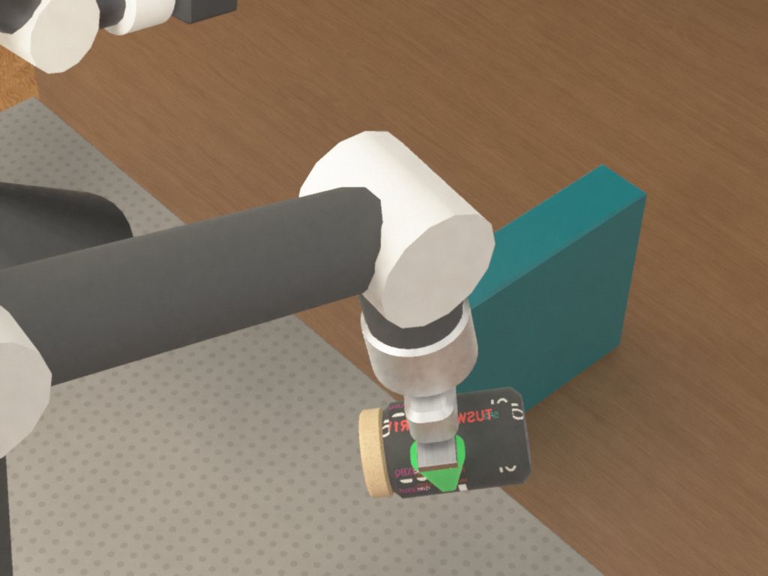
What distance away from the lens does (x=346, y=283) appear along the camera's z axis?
87.3cm

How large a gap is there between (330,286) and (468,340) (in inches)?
5.45

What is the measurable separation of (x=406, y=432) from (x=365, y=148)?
0.215 meters

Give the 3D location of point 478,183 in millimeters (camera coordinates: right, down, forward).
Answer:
(146, -161, 2548)

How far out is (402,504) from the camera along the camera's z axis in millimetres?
1237

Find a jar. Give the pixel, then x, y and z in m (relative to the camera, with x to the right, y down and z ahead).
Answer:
(480,433), at (0.060, 0.091, 1.038)

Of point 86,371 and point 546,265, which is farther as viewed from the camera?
point 546,265

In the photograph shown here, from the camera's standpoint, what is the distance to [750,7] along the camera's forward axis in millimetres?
2895

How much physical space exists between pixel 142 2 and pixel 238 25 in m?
1.510

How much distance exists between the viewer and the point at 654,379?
7.451 feet

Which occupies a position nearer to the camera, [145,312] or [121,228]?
[145,312]

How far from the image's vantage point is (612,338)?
228.1 cm

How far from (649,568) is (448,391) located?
113.5 centimetres

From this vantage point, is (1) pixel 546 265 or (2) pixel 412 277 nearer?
(2) pixel 412 277

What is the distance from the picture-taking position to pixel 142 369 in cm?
132.6

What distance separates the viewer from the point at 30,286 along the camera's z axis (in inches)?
29.80

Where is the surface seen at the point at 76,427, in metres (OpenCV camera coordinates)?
(-0.237, 0.108, 1.282)

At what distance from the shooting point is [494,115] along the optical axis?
266.5cm
